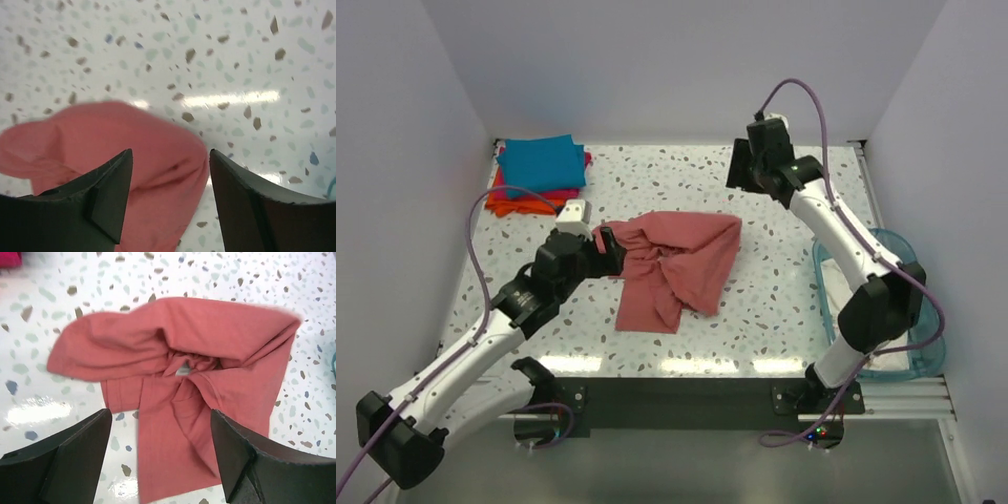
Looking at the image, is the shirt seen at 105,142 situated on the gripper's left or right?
Left
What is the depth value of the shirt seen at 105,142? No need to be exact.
~35cm
